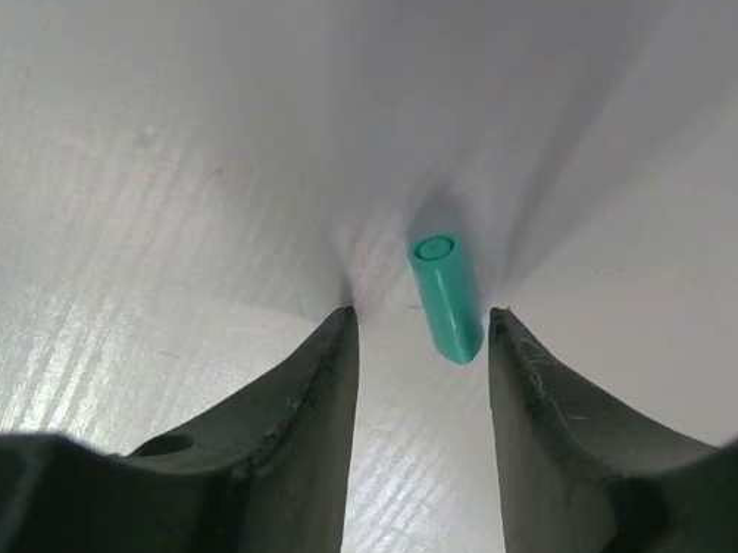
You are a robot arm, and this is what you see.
the teal cap width:
1.3 centimetres
camera depth of the teal cap:
14.0 centimetres
